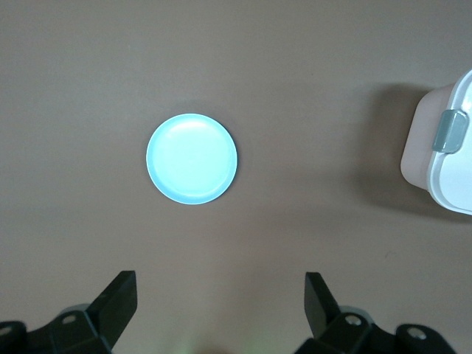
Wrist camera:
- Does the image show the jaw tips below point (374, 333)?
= no
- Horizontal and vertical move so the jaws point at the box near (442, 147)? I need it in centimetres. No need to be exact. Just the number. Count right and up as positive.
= [+32, +9]
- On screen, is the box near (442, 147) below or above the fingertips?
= above
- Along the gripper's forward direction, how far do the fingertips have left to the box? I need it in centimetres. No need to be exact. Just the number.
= 28
